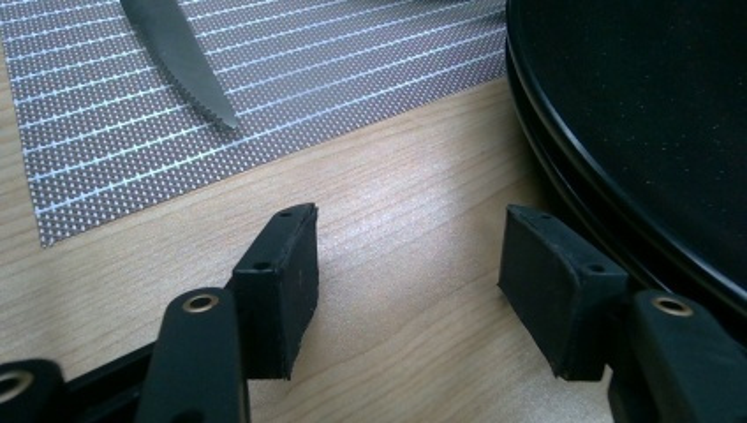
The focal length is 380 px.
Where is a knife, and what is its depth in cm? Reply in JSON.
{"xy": [180, 57], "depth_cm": 14.7}
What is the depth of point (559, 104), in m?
0.10
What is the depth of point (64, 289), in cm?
10.1
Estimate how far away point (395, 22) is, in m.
0.17
